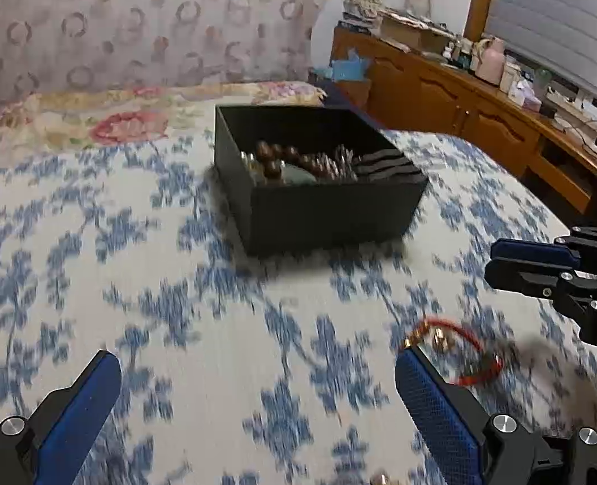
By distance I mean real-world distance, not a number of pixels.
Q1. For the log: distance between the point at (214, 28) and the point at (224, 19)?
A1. about 0.08 meters

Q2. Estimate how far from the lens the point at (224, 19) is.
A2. about 1.69 meters

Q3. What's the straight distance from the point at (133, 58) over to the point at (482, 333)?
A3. about 2.06 meters

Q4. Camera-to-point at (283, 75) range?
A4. about 2.07 meters

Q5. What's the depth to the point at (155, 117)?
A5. about 1.02 meters

